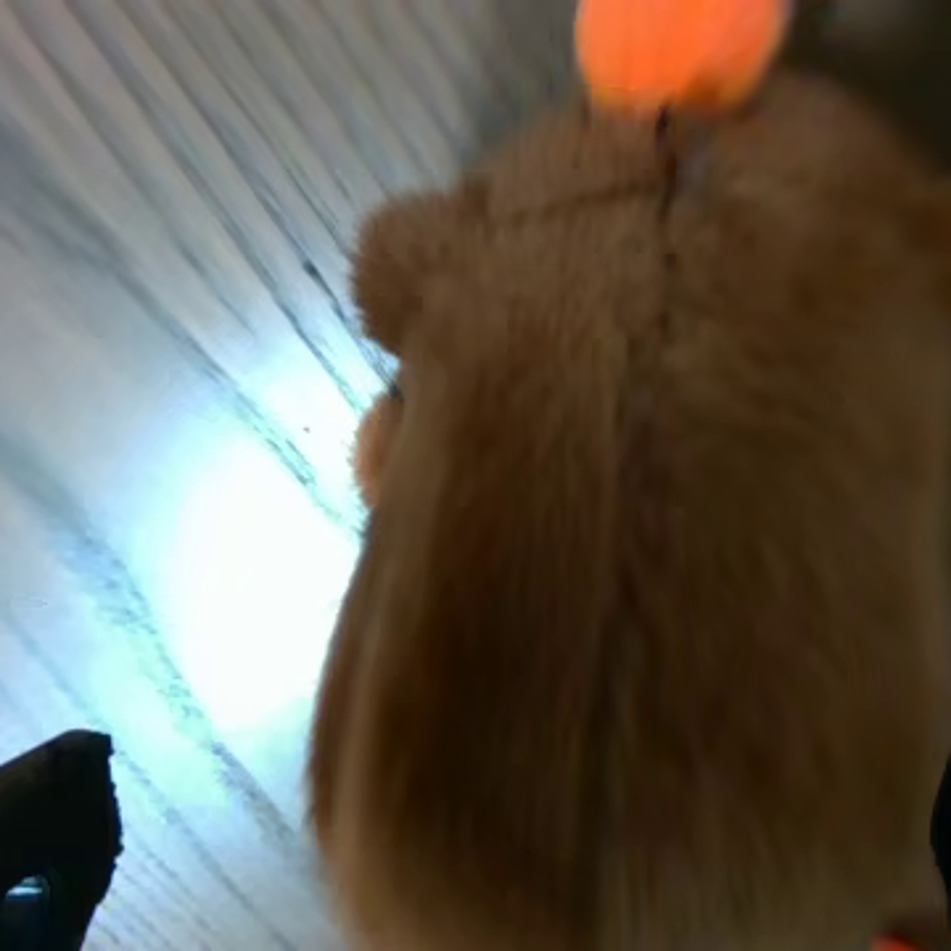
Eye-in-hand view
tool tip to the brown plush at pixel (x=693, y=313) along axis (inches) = 0.6
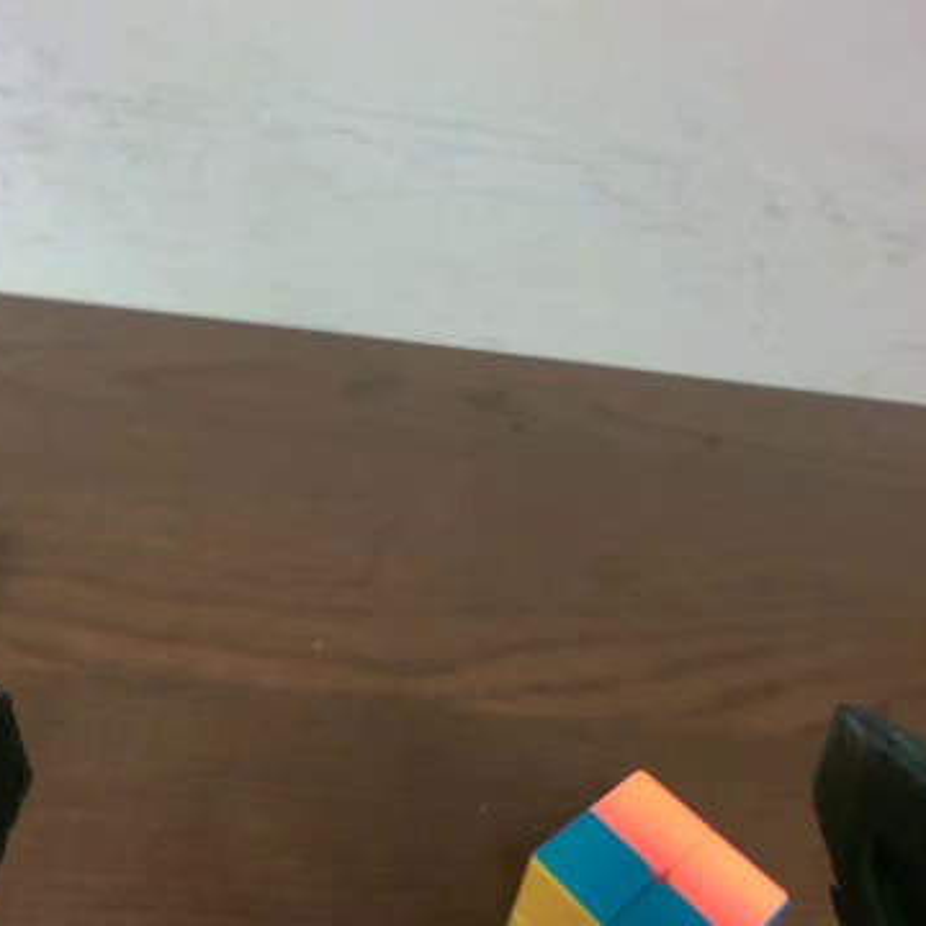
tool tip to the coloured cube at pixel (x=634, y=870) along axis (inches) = 3.2
